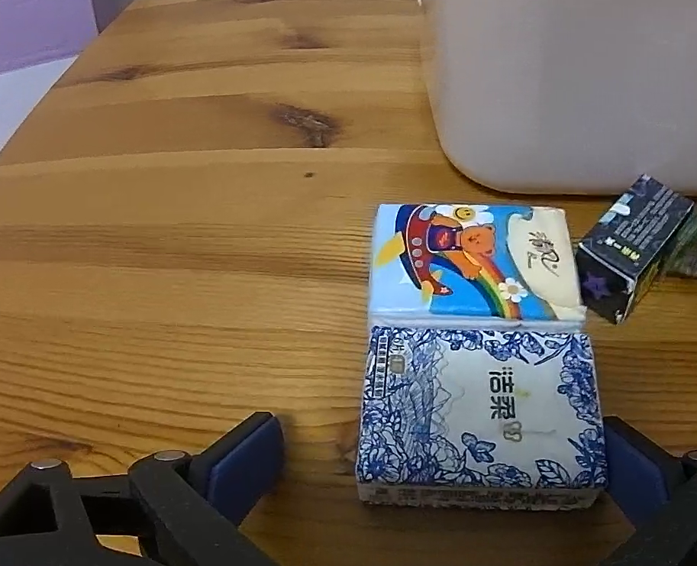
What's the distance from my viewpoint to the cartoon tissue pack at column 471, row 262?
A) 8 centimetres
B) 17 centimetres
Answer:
B) 17 centimetres
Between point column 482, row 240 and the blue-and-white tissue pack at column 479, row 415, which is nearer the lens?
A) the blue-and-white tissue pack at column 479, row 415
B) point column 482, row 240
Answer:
A) the blue-and-white tissue pack at column 479, row 415
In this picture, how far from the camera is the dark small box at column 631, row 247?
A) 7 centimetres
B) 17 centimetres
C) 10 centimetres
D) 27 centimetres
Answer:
B) 17 centimetres
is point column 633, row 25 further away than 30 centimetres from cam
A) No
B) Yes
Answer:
A) No
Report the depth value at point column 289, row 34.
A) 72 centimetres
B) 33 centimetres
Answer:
B) 33 centimetres
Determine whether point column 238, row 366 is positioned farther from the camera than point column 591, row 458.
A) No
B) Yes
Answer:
B) Yes
